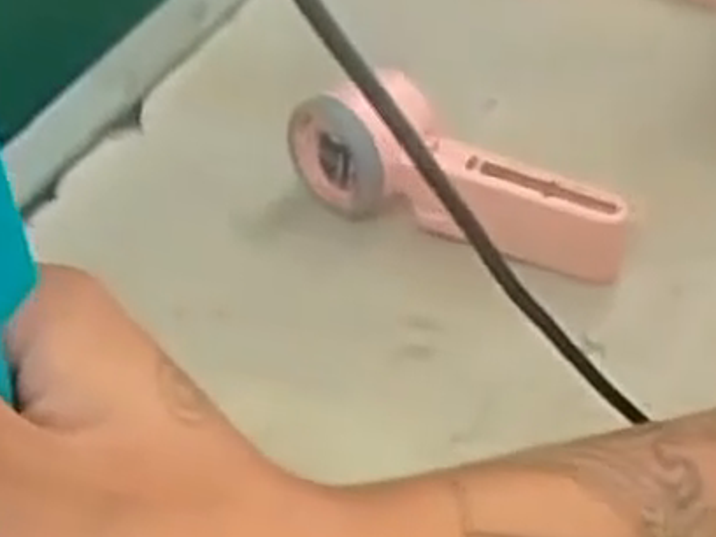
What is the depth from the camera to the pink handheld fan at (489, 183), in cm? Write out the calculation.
Edges: (288, 121), (631, 215)
Actual size across the view: about 17.2 cm
Size in the image = sqrt((631 - 288)^2 + (215 - 121)^2) = 356 px
Focal length: about 1310 px
Depth = focal length * actual size / size in the image = 1310 * 17.2 / 356 = 63.3 cm
